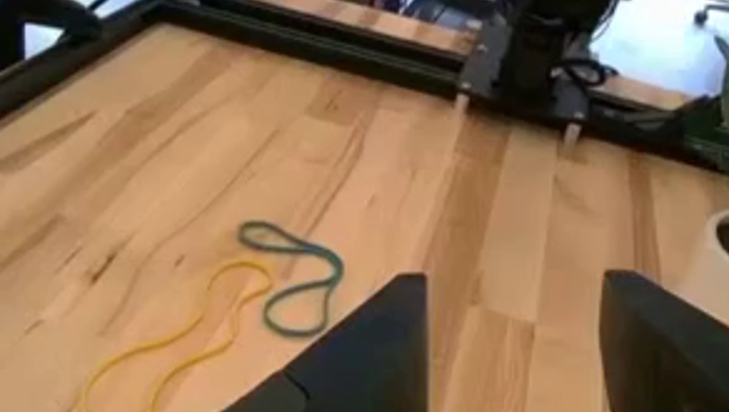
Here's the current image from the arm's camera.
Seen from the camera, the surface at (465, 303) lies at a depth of 51.4 cm.
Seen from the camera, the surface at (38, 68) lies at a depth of 65.8 cm.
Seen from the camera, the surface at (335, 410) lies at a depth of 6.9 cm.
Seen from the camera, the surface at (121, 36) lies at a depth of 75.0 cm.
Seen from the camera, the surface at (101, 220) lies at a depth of 52.7 cm.
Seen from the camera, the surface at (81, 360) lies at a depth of 42.9 cm.
